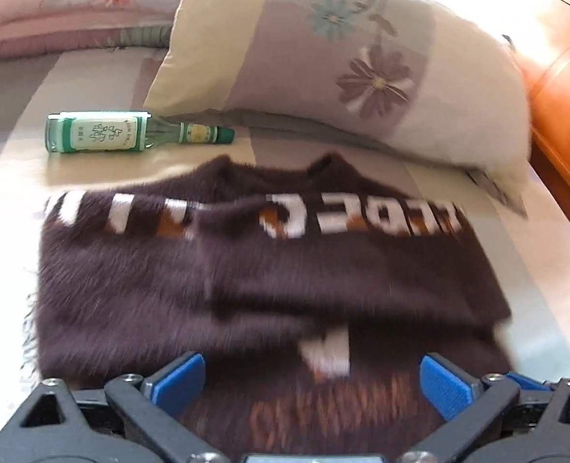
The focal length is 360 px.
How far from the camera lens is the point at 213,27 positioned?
40.0cm

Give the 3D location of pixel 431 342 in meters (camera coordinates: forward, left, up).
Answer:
(0.329, -0.148, -0.111)

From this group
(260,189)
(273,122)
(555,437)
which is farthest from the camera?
(273,122)

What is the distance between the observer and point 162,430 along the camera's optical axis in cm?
6.7

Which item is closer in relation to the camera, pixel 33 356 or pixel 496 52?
pixel 33 356

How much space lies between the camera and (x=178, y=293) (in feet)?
0.955

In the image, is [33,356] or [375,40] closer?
[33,356]

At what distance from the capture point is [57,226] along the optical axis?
279 millimetres

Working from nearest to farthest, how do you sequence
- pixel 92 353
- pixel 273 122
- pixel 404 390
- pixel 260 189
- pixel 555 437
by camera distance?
pixel 555 437 < pixel 92 353 < pixel 404 390 < pixel 260 189 < pixel 273 122

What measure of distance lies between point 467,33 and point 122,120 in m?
0.526

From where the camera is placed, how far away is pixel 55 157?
0.369 metres

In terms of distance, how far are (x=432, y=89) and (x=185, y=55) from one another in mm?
346

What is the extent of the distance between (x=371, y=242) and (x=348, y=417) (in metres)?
0.183

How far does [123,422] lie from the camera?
2.83 inches

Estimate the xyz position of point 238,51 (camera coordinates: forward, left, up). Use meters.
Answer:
(0.409, 0.062, 0.227)

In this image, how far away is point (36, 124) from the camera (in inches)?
15.54

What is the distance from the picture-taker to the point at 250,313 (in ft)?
0.953

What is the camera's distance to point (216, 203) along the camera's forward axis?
371 mm

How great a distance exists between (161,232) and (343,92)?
30.0 cm

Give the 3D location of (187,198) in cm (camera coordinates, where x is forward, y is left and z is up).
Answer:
(36.5, 10.2, 3.5)

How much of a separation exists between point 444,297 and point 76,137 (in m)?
0.460

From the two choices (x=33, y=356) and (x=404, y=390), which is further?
(x=404, y=390)

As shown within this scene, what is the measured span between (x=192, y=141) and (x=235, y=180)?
0.325ft
